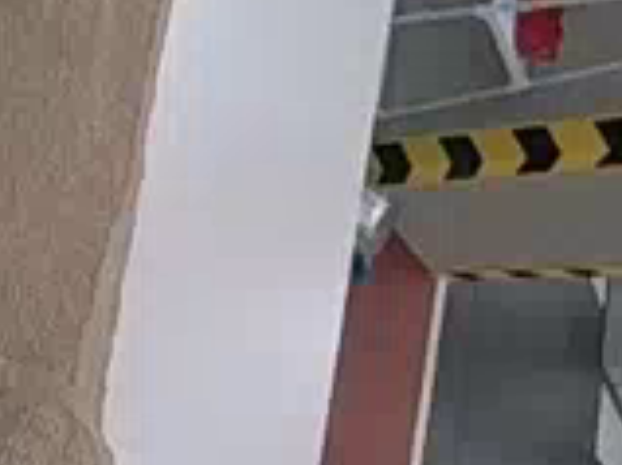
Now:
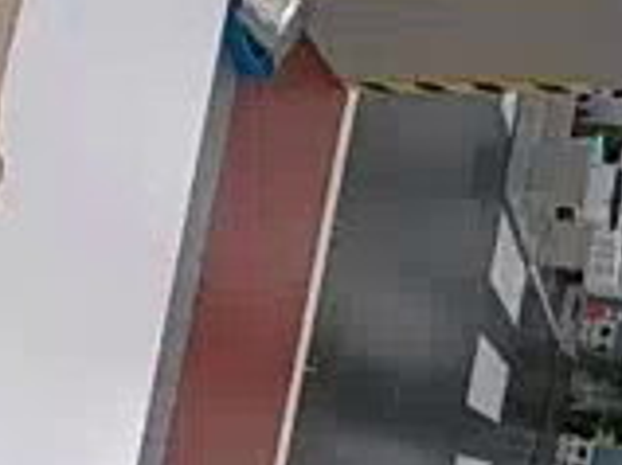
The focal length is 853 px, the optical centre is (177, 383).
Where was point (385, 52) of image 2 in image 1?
[475, 244]
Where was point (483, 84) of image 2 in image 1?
[577, 269]
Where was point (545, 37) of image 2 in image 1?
out of view
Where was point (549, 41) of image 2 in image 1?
out of view
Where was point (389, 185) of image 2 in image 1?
[484, 367]
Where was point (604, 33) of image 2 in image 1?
out of view
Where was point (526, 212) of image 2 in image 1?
out of view
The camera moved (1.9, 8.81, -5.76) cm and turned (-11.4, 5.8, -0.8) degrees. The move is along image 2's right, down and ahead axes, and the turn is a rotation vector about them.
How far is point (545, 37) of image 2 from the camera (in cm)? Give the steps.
In image 1: out of view, so can't triangulate
Depth: about 235.6 cm
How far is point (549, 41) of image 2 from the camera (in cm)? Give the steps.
In image 1: out of view, so can't triangulate
Depth: about 236.4 cm
